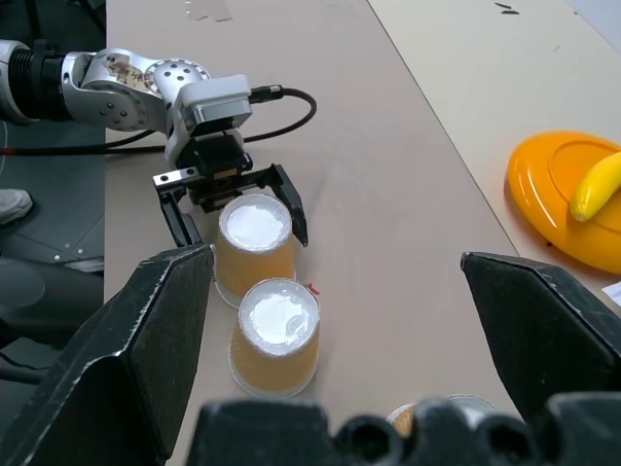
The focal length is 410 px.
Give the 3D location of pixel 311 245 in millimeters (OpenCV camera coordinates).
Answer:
(1, 12, 387)

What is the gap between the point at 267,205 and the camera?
0.309 metres

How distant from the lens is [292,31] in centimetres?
58.8

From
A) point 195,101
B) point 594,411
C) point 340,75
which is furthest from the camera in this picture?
point 340,75

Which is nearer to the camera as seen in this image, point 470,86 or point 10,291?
point 10,291

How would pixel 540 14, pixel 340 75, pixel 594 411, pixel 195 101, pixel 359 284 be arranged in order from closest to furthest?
pixel 594 411 < pixel 195 101 < pixel 359 284 < pixel 340 75 < pixel 540 14

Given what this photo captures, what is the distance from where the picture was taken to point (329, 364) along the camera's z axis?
12.80 inches

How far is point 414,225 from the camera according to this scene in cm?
41.6

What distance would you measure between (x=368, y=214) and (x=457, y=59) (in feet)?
1.124

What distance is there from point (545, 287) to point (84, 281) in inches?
21.07

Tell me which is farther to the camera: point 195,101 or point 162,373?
point 195,101

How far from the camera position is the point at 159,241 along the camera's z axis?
365mm

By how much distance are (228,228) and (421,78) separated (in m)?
0.404

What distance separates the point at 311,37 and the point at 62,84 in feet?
1.186

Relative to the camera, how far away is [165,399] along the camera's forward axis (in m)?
0.068

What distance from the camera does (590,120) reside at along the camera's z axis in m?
0.553

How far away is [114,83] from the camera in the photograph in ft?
1.093

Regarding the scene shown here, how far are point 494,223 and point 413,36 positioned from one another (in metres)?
0.353

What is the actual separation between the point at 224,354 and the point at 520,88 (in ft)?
1.783

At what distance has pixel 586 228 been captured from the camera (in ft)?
1.253

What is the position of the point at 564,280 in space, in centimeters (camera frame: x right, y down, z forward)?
(4.5, 0.8, 7.2)

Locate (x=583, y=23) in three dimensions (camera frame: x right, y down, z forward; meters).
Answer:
(0.488, -0.375, 0.720)
